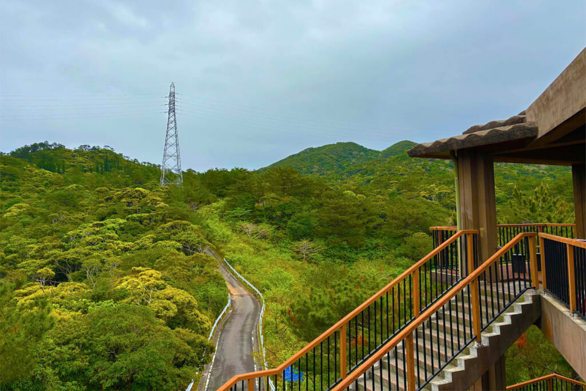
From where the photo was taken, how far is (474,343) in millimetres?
3791

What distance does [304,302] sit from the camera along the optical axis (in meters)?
9.14

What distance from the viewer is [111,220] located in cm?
2125

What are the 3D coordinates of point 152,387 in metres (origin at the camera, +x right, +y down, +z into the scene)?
(-3.83, 5.24, 9.77)

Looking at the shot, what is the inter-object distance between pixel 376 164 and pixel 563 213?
45.4 meters

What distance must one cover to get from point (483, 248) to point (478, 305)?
146 centimetres

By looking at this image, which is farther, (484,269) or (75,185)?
(75,185)

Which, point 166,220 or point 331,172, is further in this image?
point 331,172

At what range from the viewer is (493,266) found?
16.6ft

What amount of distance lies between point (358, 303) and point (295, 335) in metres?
4.53

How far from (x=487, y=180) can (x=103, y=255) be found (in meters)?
17.3

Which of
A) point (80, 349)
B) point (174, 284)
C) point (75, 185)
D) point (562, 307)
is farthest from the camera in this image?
point (75, 185)

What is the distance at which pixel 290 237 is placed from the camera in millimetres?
26141

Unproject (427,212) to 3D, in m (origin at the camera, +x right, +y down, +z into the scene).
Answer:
(9.75, 1.25, 26.03)

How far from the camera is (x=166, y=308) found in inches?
495

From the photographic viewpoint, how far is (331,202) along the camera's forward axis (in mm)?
26188

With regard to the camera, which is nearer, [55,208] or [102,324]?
[102,324]

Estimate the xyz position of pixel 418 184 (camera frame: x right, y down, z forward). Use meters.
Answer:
(12.86, -1.17, 36.69)

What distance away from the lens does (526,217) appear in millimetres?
11461

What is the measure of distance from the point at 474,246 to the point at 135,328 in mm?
9443

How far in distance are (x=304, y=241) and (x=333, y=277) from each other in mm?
11556

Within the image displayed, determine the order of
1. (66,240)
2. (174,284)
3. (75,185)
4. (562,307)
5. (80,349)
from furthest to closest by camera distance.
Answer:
(75,185)
(66,240)
(174,284)
(80,349)
(562,307)

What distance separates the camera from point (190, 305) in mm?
13438
